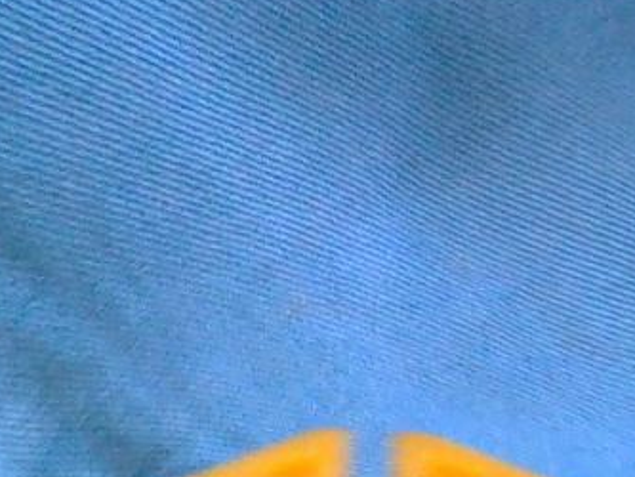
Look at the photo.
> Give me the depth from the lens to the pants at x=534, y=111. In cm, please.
Around 13.9cm.
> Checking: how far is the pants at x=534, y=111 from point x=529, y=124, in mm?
About 3mm apart.
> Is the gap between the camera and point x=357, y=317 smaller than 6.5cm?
No
